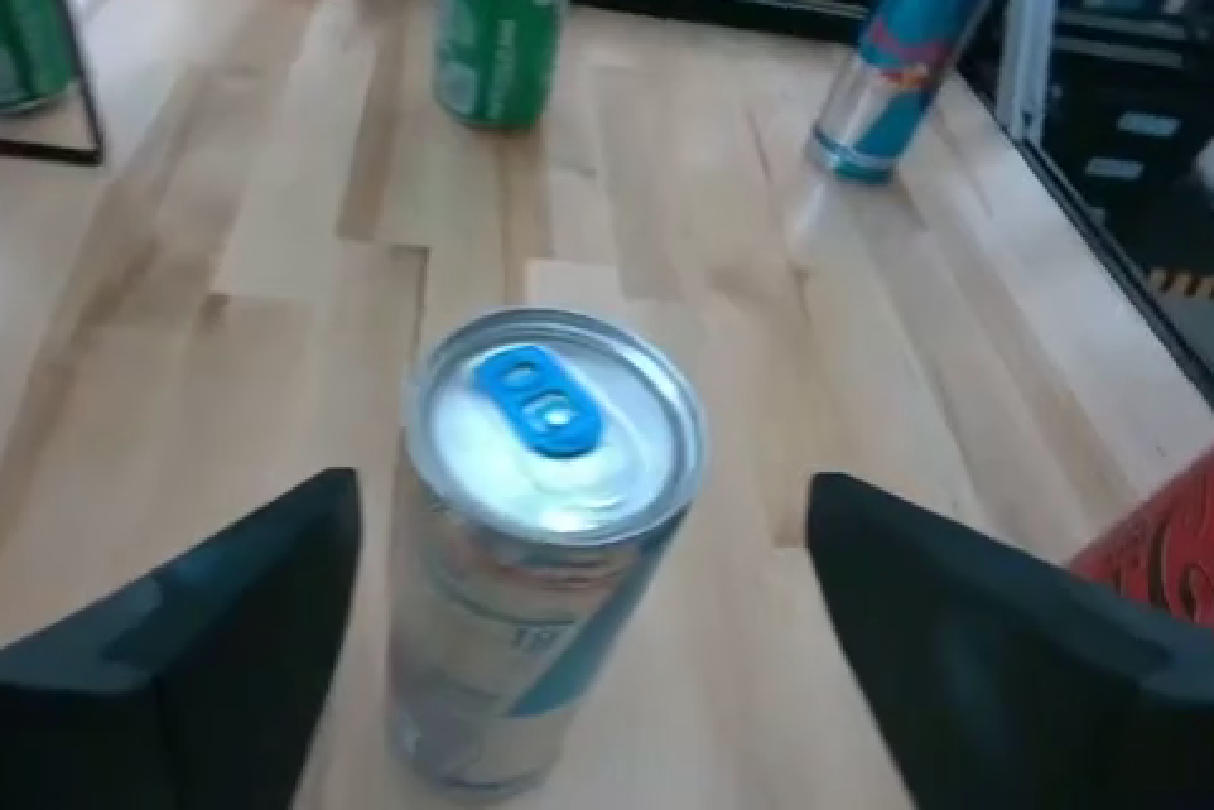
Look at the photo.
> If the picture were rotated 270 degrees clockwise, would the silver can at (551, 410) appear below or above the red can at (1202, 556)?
Below
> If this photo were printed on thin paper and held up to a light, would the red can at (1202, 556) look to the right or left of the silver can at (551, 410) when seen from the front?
Right
